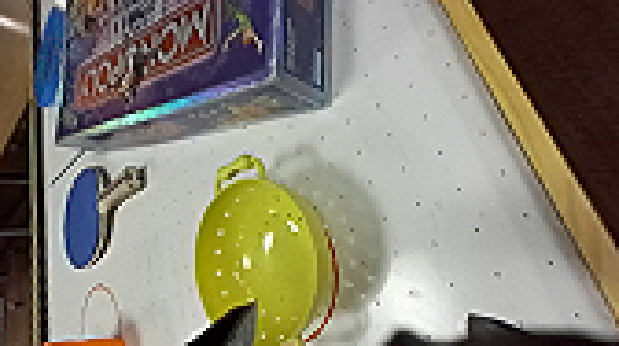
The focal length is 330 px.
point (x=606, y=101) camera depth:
74.2 centimetres.
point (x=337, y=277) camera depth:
23.3 centimetres.
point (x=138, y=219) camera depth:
40.4 centimetres.
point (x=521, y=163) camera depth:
17.5 centimetres.
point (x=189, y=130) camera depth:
32.5 centimetres.
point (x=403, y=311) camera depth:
20.6 centimetres.
